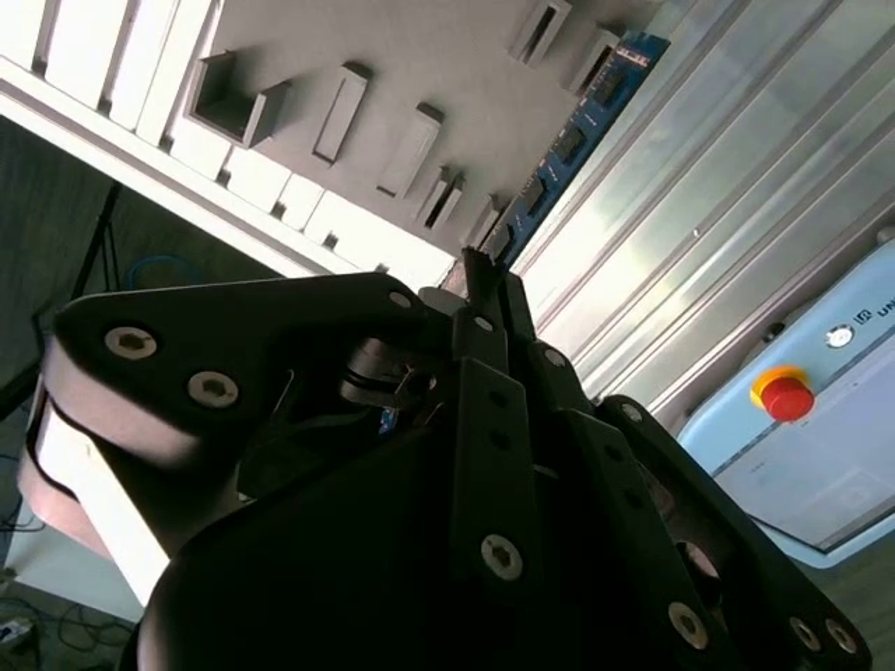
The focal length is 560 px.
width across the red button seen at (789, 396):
3.6 centimetres
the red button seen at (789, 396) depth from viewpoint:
35.4 centimetres
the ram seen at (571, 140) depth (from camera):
15.5 centimetres
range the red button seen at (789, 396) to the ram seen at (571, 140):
28.9 centimetres
